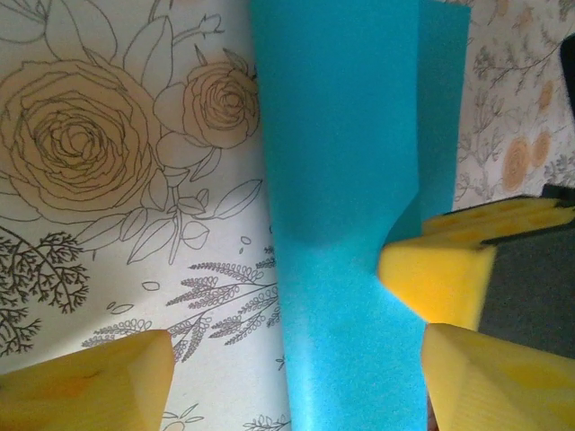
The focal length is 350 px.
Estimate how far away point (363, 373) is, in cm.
14.1
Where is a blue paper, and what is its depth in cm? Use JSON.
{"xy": [338, 60], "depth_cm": 10.3}
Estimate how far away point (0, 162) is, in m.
0.081
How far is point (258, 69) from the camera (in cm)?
10.9
